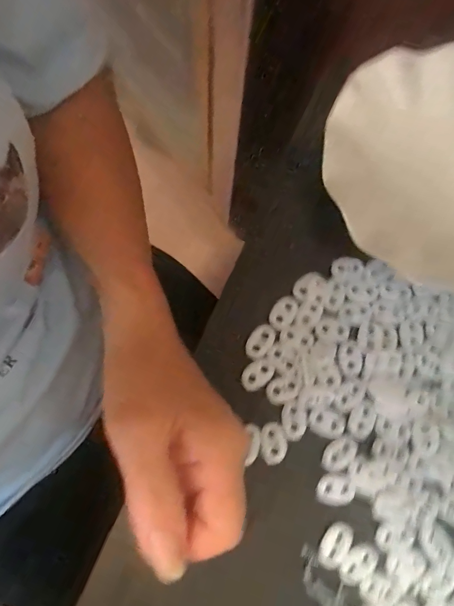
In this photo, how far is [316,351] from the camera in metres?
0.260

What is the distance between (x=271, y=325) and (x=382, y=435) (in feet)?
0.316

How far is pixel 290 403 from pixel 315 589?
106 millimetres

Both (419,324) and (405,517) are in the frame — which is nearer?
(405,517)

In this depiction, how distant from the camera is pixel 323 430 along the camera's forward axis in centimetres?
25.2

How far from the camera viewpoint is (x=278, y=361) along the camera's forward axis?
0.259m

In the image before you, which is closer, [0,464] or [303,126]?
[303,126]

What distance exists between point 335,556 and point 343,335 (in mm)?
131

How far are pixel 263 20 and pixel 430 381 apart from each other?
0.232 meters

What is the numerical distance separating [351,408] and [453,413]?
0.062 meters

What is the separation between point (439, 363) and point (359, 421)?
0.214 ft

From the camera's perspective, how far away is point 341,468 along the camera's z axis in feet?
0.815

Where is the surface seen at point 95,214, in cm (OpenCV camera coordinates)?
(-8.5, -5.7, 26.2)

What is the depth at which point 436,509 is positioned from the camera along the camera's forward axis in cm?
24.5

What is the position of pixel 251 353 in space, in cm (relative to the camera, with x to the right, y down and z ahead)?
(1.6, 3.3, 26.1)

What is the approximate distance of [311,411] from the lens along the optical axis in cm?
25.5

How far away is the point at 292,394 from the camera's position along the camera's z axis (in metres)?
0.255

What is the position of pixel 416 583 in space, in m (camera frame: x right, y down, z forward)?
(0.111, 0.164, 0.236)

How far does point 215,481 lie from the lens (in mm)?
178

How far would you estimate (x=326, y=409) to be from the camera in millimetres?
256
